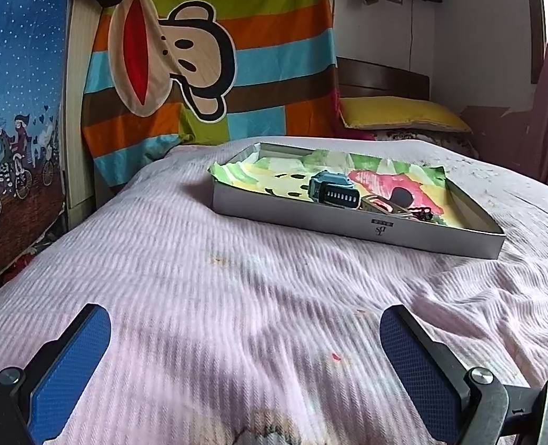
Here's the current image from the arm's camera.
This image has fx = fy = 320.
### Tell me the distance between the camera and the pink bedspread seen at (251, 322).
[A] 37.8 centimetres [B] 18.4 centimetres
[B]

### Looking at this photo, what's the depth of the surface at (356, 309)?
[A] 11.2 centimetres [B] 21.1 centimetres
[B]

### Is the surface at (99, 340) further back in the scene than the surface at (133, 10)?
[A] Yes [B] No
[B]

